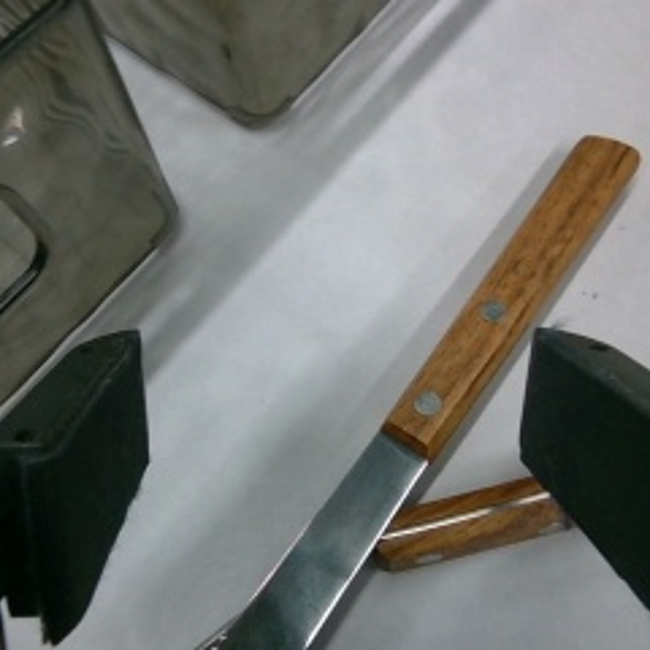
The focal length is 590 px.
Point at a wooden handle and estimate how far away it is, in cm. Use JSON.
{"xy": [567, 215], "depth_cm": 14.4}
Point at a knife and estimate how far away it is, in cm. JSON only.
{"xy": [280, 621], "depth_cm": 11.7}
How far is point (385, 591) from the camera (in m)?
0.13
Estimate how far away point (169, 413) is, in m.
0.15
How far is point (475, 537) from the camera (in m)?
0.12
